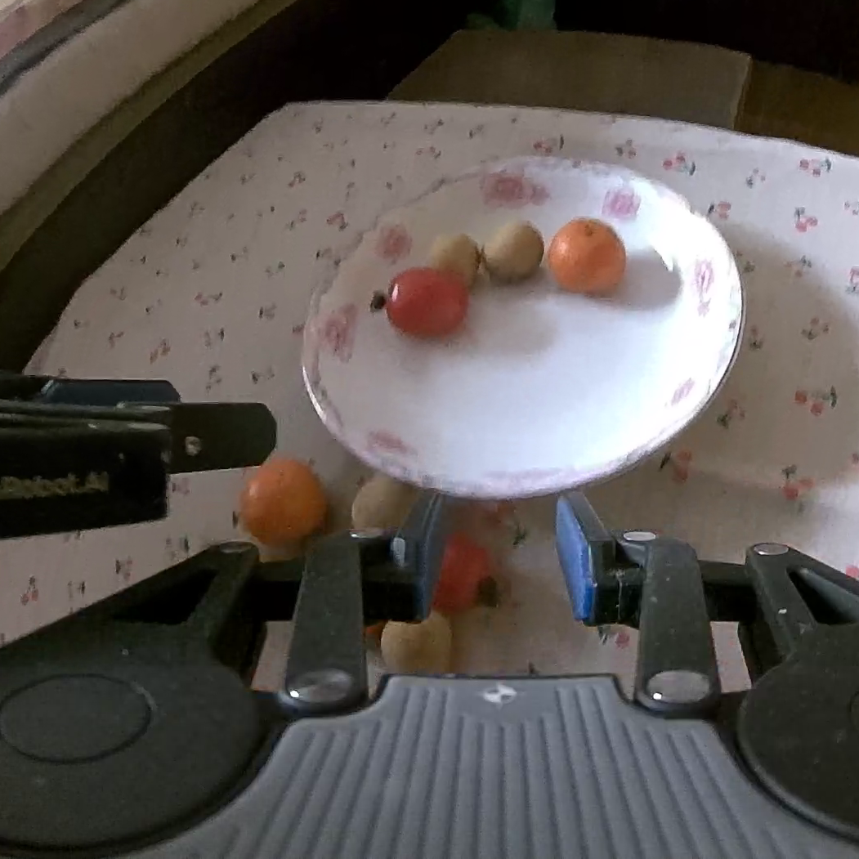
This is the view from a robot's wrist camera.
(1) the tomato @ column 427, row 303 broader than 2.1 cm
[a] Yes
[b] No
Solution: [a] Yes
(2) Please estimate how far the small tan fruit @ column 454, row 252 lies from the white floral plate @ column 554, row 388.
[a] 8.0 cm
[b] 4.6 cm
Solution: [a] 8.0 cm
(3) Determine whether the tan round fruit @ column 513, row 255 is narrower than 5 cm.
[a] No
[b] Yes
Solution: [b] Yes
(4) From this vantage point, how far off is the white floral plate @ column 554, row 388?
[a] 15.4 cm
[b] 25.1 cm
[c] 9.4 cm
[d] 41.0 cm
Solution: [b] 25.1 cm
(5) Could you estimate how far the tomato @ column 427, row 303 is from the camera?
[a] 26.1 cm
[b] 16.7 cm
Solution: [a] 26.1 cm
